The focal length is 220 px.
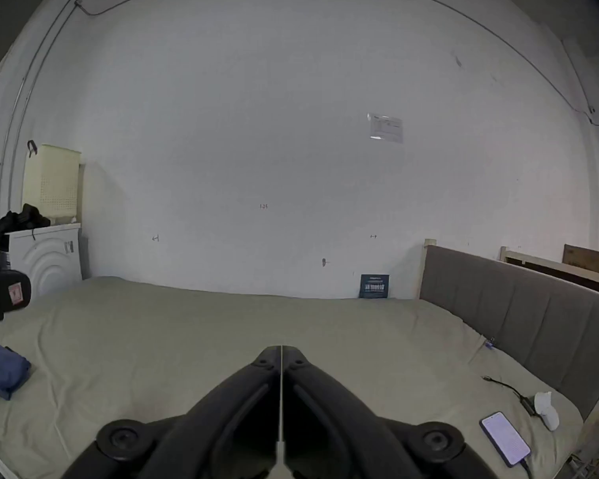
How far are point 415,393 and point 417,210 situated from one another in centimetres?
103.8

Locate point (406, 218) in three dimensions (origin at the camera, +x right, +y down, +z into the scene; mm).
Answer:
(616, -123, 1207)

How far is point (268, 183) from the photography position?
3.776 feet

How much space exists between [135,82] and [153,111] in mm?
362

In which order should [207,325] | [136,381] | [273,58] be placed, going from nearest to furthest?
[136,381] < [207,325] < [273,58]

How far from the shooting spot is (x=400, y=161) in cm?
118.0

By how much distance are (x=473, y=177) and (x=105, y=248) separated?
8.260 ft

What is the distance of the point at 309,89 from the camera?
43.78 inches

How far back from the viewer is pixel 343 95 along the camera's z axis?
1126 millimetres

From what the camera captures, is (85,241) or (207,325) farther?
(85,241)

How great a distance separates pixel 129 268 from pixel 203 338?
922mm

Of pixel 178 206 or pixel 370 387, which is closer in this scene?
pixel 370 387

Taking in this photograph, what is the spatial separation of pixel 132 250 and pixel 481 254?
232.1cm

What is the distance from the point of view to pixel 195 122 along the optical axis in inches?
43.03

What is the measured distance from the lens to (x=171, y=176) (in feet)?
3.65

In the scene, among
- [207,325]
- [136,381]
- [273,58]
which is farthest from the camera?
[273,58]

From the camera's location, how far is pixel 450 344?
609mm

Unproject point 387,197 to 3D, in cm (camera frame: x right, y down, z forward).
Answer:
(49.5, -24.0, 119.2)

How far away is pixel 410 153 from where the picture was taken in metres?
1.18

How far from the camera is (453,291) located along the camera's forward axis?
85.5 cm

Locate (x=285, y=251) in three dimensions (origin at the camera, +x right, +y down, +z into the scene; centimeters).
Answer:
(-7.3, 6.3, 118.3)

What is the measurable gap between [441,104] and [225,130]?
140.8 centimetres

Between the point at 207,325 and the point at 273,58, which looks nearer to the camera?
the point at 207,325
